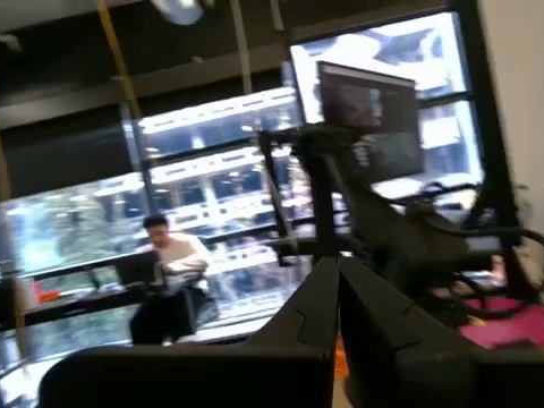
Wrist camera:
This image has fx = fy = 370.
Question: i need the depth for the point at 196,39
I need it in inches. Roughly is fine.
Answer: 120in

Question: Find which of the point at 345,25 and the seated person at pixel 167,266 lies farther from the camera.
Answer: the point at 345,25

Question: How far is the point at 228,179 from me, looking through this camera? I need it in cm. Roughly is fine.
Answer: 320cm

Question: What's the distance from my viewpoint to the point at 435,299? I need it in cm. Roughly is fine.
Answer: 37cm

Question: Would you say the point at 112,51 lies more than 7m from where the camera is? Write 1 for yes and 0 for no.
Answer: 0

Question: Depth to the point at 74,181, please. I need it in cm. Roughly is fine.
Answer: 323cm

